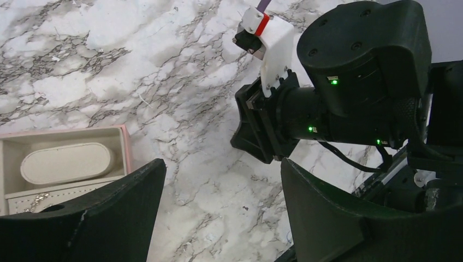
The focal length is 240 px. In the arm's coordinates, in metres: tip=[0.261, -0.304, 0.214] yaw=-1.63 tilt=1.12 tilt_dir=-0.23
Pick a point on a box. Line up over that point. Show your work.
Box: pixel (26, 196)
Where the gripper would land: (180, 176)
Gap right in the picture ≈ -0.146 m
Gap up in the picture ≈ -0.023 m
Picture right, in the arm's axes = (cos(yaw), sin(yaw)) = (cos(-1.63), sin(-1.63)) = (-0.059, -0.998)
Picture up, in the arm's axes = (-sin(yaw), cos(yaw)) = (0.998, -0.059)
Move = gap right × picture right + gap up × picture up = -0.146 × (-0.059, -0.998) + (-0.023) × (0.998, -0.059) = (-0.014, 0.147) m
Goal = tip + move = (0.261, -0.304) + (-0.014, 0.147) = (0.247, -0.157) m
Length of the move = √((-0.014)² + 0.147²) = 0.148 m
Lined up to begin with (within 0.02 m)? 0.148 ≥ 0.02, so no
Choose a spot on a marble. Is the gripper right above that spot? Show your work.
Marble: pixel (135, 63)
Where the gripper would land: (180, 176)
Gap right in the picture ≈ -0.072 m
Gap up in the picture ≈ 0.159 m
Picture right, in the arm's axes = (cos(yaw), sin(yaw)) = (cos(-1.63), sin(-1.63)) = (-0.059, -0.998)
Picture up, in the arm's axes = (-sin(yaw), cos(yaw)) = (0.998, -0.059)
Move = gap right × picture right + gap up × picture up = -0.072 × (-0.059, -0.998) + 0.159 × (0.998, -0.059) = (0.163, 0.062) m
Goal = tip + move = (0.261, -0.304) + (0.163, 0.062) = (0.424, -0.242) m
Length of the move = √(0.163² + 0.062²) = 0.174 m
Lined up (within 0.02 m)? 0.174 ≥ 0.02, so no
